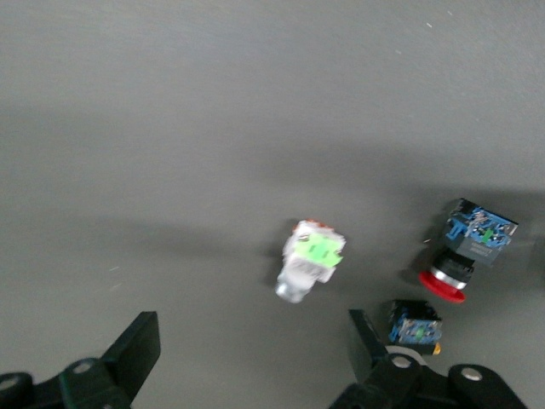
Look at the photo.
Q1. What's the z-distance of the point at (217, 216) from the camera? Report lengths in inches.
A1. about 10.6 in

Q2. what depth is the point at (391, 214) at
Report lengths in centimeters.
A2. about 27.1 cm

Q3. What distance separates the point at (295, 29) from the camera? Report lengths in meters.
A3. about 0.221 m

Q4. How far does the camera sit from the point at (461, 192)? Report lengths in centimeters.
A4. about 26.5 cm

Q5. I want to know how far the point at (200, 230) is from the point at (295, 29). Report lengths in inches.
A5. about 6.6 in

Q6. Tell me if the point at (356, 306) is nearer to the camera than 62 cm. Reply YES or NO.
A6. YES

